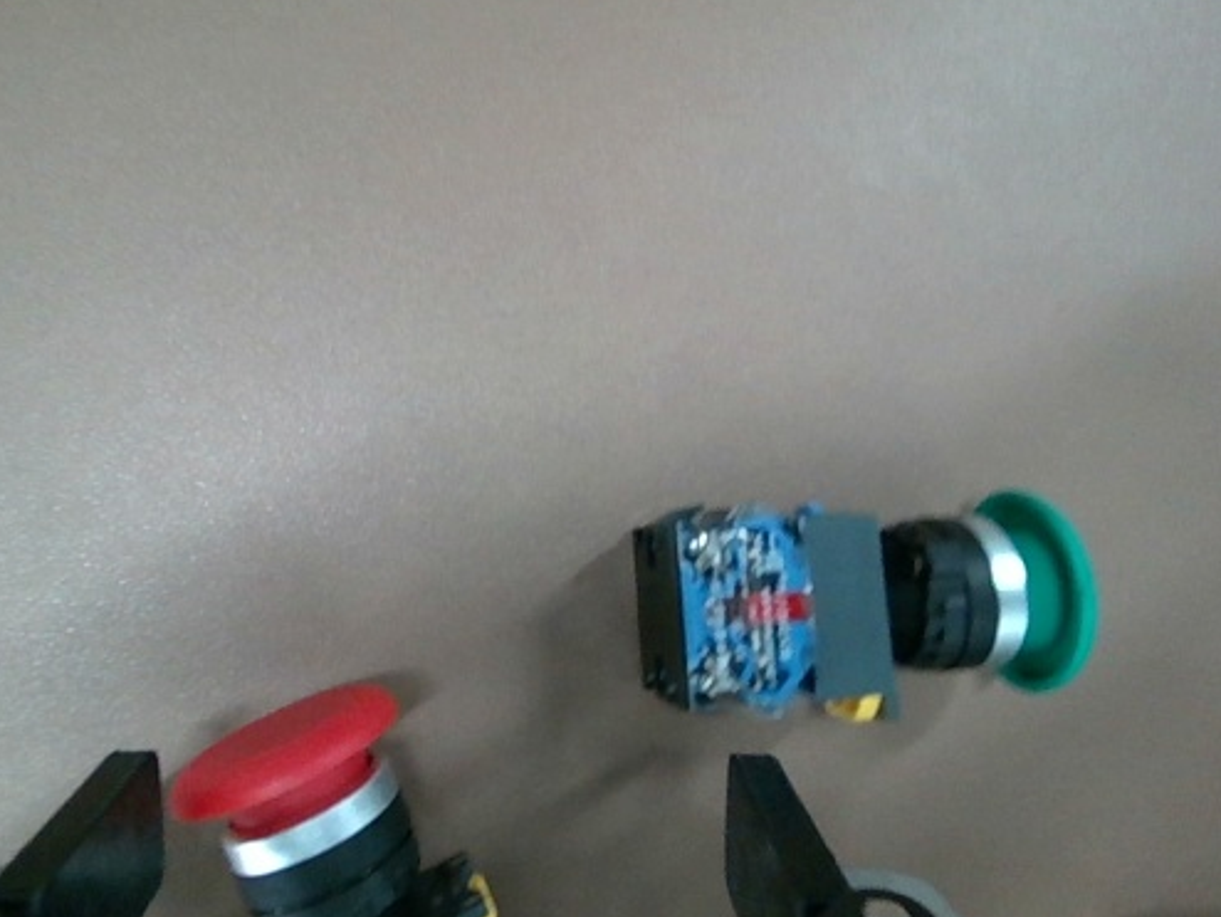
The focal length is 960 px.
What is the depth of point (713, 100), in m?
0.214
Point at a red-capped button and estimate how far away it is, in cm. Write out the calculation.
Pixel: (300, 760)
Endpoints: (182, 819), (399, 711)
Span in the image = sqrt((399 - 182)^2 + (819 - 711)^2) = 242 px
Physical span ≈ 3.8 cm
Depth = focal length * physical span / span in the image = 960 * 3.8 / 242 = 15.1 cm
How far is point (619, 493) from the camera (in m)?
0.196
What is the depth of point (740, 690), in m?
0.169
